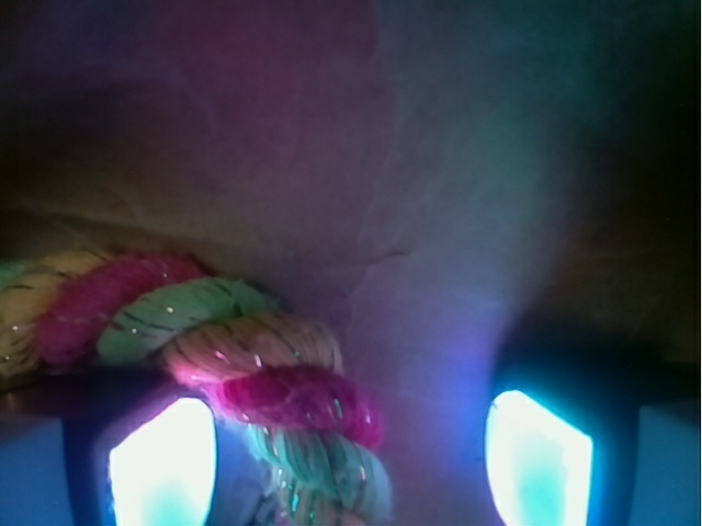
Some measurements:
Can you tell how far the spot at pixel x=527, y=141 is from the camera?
8.2 cm

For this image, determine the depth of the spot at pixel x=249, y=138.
8.2 cm

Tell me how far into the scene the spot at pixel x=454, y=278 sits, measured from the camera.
9.0 cm

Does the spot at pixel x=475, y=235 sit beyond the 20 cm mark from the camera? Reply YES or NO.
NO

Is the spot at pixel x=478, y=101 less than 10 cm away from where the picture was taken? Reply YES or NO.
YES

